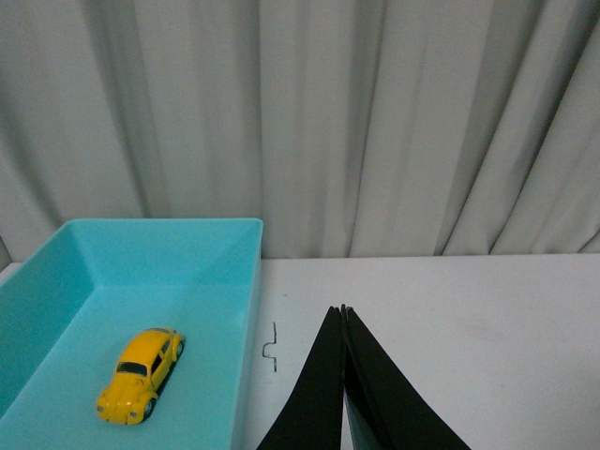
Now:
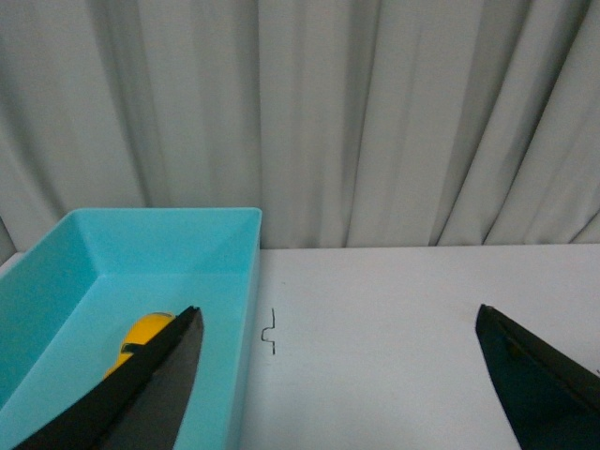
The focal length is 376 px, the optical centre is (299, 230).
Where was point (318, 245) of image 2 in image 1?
[320, 254]
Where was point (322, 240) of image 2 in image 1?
[325, 250]
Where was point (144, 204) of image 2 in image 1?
[143, 214]
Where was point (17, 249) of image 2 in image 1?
[13, 259]
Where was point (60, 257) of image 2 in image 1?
[56, 269]
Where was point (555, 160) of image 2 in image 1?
[565, 168]
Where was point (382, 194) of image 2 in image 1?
[386, 203]
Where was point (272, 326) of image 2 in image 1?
[273, 341]
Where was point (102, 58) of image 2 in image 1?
[99, 65]
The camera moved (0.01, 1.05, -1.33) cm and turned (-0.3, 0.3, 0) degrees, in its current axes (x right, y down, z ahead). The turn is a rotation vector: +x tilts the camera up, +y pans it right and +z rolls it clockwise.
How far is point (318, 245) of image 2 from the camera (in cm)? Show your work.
Same point in image 1: (320, 254)
Lens distortion: small
Without the rotation = (320, 254) rotated by (0.3, -0.3, 0) degrees = (318, 252)
Disparity in y = 252 − 245 = 7 px, too small to triangulate
Depth by eye ≈ 56.7 cm
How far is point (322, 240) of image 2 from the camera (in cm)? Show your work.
Same point in image 1: (325, 250)
Lens distortion: small
Without the rotation = (325, 250) rotated by (0.3, -0.3, 0) degrees = (323, 248)
Disparity in y = 248 − 240 = 8 px, too small to triangulate
Depth by eye ≈ 56.1 cm
